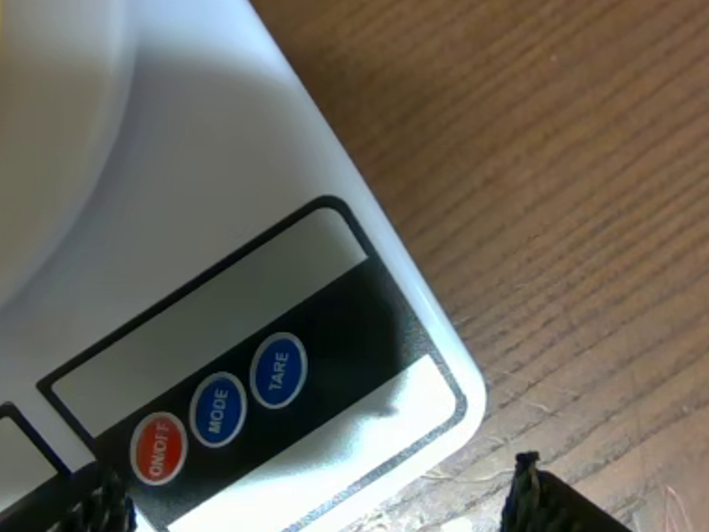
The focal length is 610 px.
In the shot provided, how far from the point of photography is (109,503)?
9.0 centimetres

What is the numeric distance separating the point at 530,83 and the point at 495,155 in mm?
19

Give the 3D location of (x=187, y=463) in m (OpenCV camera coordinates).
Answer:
(-0.033, 0.039, 0.117)

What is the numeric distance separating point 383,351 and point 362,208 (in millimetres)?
29

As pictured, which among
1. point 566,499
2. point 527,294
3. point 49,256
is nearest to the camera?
point 566,499

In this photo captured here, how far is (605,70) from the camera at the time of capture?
0.146 metres

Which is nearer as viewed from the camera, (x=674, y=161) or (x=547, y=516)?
(x=547, y=516)

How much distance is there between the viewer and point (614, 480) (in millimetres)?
149

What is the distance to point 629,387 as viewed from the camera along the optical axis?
149mm

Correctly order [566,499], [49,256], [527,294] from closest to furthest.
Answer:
[566,499]
[49,256]
[527,294]

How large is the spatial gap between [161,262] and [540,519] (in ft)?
0.252

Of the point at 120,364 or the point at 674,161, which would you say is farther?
the point at 674,161

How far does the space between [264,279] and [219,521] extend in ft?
0.167

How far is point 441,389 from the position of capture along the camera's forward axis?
0.126 meters

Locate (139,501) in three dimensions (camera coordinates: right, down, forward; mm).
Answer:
(-43, 47, 116)

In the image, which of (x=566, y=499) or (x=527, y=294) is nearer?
(x=566, y=499)

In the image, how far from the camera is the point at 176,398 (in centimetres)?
11.5

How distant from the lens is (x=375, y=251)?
11.9cm

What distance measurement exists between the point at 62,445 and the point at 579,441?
0.381ft

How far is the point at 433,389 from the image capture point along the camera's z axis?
0.411 feet

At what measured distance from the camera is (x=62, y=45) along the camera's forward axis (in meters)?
0.095

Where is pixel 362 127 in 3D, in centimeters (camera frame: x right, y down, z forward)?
(0.2, -3.1, 13.9)

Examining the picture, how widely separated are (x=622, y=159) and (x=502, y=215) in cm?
3.2
